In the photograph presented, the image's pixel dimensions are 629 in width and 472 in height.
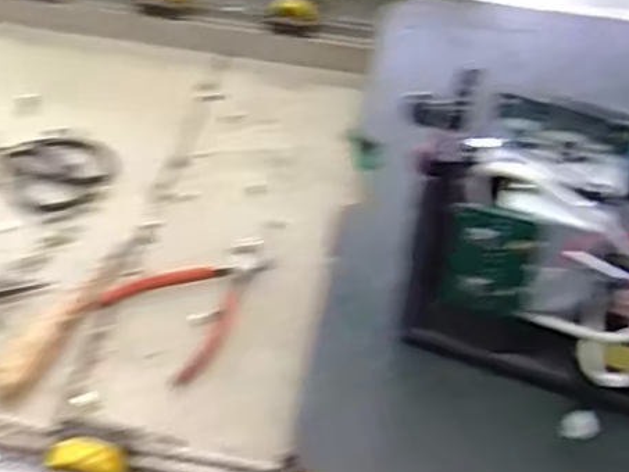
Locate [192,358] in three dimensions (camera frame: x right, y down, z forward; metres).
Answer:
(-0.096, 0.096, 0.655)

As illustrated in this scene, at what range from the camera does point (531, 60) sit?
0.84m

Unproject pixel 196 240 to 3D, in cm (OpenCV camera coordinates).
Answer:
(-10.5, 0.4, 74.0)

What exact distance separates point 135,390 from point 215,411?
2.72 inches

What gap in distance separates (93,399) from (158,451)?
0.09 metres

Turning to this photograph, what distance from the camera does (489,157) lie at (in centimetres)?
50.7

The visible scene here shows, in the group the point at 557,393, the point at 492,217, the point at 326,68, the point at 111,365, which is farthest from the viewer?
the point at 326,68

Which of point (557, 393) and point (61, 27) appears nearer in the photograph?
point (557, 393)

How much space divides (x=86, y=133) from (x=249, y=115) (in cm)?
16.3

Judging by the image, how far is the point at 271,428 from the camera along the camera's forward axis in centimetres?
61.2

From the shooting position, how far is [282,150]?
0.80 meters

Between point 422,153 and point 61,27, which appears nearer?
point 422,153

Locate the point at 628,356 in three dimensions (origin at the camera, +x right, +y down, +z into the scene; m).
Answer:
(0.202, 0.077, 0.521)

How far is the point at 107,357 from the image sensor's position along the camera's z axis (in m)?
0.67

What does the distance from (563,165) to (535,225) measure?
4.8 cm

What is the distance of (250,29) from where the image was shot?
0.90m

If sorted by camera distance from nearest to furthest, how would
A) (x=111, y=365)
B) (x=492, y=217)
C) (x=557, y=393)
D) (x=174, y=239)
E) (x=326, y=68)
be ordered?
(x=492, y=217)
(x=557, y=393)
(x=111, y=365)
(x=174, y=239)
(x=326, y=68)

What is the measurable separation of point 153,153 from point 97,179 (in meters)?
0.06

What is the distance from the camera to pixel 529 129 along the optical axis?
1.715ft

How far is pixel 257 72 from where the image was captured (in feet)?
2.90

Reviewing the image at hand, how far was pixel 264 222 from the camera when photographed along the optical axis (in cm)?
75.6

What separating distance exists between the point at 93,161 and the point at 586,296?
1.624ft

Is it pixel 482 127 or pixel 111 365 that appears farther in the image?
pixel 111 365
